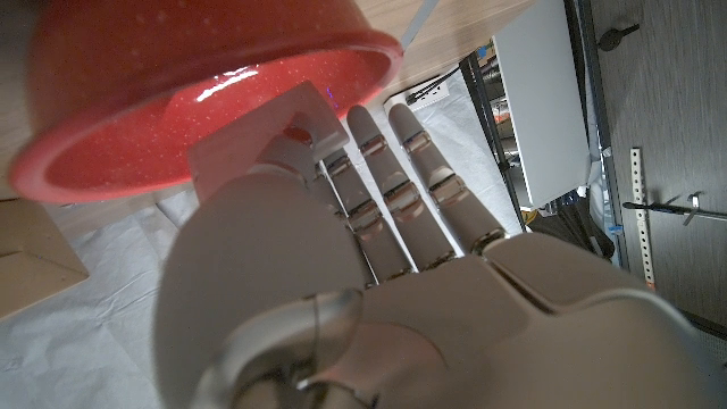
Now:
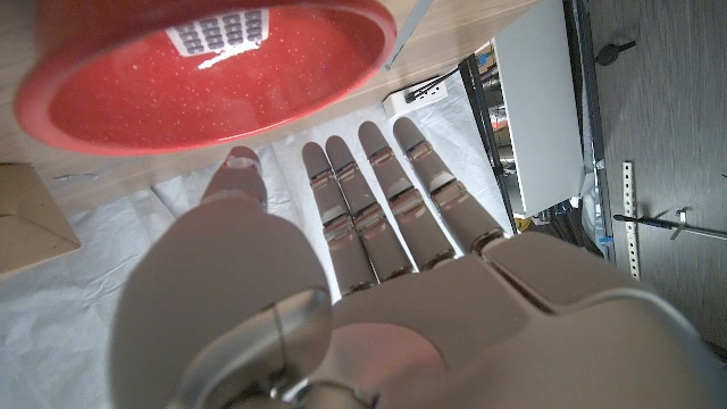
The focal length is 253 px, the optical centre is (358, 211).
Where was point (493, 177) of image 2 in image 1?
[499, 174]
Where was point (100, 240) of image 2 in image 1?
[109, 259]
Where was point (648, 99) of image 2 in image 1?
[654, 83]
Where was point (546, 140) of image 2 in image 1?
[550, 130]
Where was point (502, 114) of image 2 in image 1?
[504, 106]
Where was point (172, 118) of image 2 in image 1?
[173, 150]
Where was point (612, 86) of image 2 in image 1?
[616, 72]
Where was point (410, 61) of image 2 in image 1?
[411, 65]
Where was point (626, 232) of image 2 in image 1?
[636, 219]
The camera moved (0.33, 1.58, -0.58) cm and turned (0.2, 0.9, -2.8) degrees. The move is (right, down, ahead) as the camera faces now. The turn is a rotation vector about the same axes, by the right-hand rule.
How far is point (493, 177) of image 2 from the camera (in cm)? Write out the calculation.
In image 1: (499, 174)
Lens distortion: small
Without the rotation = (499, 174) rotated by (-0.2, -0.9, 2.8) degrees = (495, 182)
Disparity in y = 182 - 177 = 5 px, too small to triangulate
Depth ~ 76.2 cm
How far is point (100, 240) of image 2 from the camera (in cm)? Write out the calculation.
In image 1: (109, 259)
Lens distortion: small
Without the rotation = (109, 259) rotated by (-0.2, -0.9, 2.8) degrees = (99, 248)
Disparity in y = 248 - 240 = 8 px, too small to triangulate
Depth ~ 61.1 cm
